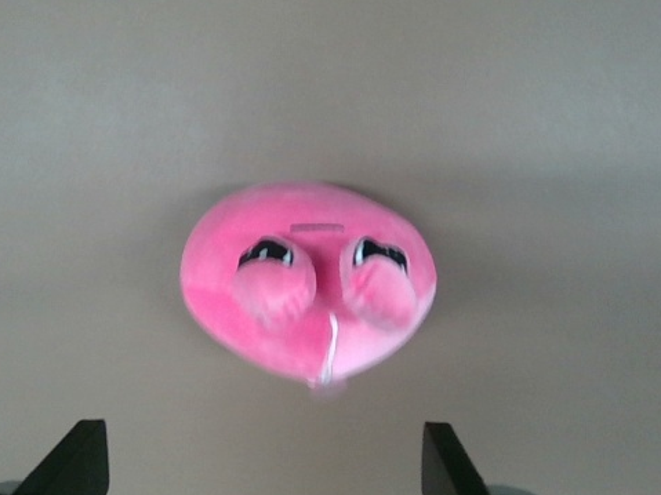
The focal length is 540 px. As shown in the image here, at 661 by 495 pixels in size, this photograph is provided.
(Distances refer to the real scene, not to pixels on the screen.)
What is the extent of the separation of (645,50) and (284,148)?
0.314m

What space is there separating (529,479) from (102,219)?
0.473 m

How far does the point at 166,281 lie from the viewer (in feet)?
1.550

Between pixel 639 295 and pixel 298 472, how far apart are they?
35.9 centimetres

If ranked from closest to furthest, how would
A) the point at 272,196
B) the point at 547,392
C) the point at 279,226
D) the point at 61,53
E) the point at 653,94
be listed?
the point at 279,226 < the point at 272,196 < the point at 61,53 < the point at 653,94 < the point at 547,392

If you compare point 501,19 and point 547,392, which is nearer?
point 501,19

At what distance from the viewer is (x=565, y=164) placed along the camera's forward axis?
0.477 meters

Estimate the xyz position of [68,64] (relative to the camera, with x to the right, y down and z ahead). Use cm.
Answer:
(-21.9, -15.4, 43.3)

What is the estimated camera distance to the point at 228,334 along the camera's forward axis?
37.3 centimetres

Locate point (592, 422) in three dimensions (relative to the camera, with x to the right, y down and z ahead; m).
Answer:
(0.251, 0.168, 0.525)

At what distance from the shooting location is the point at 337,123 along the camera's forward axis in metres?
0.458

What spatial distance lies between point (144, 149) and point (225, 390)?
23.1cm

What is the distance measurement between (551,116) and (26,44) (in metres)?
0.446

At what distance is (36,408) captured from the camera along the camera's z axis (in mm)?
486

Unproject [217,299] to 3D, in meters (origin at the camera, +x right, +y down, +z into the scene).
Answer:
(-0.078, 0.036, 0.364)

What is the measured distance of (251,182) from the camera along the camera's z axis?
1.515 feet

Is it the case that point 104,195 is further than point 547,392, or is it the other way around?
point 547,392

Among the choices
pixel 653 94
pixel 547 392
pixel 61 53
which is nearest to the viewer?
pixel 61 53

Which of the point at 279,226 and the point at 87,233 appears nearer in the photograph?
the point at 279,226

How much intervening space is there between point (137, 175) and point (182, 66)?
0.100 metres

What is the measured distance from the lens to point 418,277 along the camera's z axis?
37.6 cm

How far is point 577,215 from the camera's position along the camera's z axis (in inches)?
19.14

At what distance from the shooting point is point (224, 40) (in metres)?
0.439
